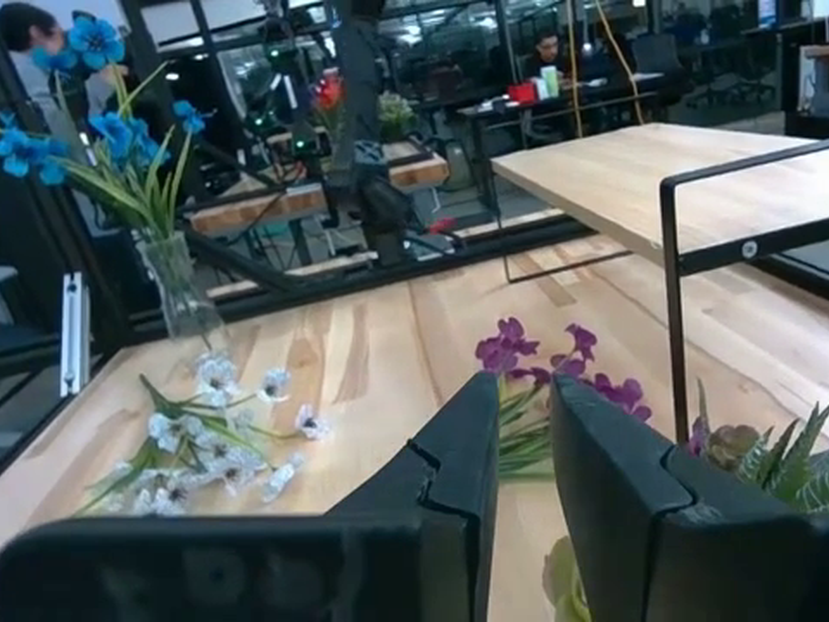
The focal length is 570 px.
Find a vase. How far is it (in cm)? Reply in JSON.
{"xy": [196, 325], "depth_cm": 61.6}
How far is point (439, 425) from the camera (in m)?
0.08
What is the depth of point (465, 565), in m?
0.06
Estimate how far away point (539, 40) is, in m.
4.41
